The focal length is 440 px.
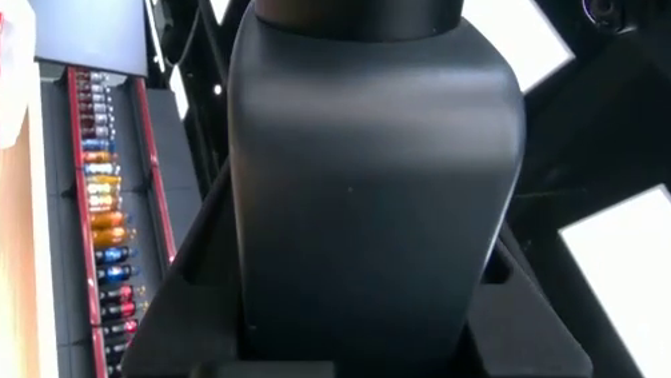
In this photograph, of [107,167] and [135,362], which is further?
[107,167]

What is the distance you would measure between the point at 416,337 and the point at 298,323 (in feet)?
0.066

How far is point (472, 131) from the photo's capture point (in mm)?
55

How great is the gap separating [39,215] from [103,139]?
2.146 m

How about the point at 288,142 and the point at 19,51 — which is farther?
the point at 19,51

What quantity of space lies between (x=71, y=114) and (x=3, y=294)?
2192mm

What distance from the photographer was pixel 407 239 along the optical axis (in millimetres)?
62

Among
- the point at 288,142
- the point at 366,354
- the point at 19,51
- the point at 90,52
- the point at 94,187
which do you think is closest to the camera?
the point at 288,142

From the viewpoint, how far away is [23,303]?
0.626m

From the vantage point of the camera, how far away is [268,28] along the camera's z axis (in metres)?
0.061

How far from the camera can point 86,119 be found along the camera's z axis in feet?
8.174

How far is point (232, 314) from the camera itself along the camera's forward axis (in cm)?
7.4

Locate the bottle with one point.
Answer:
[112, 237]

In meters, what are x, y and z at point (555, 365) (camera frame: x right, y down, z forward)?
(0.034, 0.027, 0.072)

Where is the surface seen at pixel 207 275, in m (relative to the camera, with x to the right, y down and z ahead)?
(-0.024, 0.016, 0.082)

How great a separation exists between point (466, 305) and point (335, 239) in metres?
0.026

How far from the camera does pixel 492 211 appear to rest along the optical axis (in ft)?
0.200

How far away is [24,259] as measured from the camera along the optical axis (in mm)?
626
